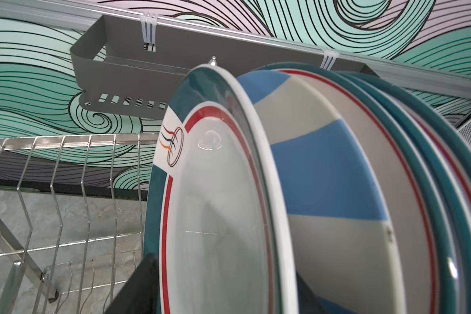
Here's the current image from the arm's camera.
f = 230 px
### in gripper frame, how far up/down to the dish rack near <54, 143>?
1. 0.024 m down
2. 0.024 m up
1. 0.024 m down

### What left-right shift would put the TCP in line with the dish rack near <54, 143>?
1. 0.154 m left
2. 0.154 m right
1. 0.154 m left

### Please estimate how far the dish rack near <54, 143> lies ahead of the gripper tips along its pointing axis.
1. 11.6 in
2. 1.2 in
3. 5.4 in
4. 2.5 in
3. 5.4 in

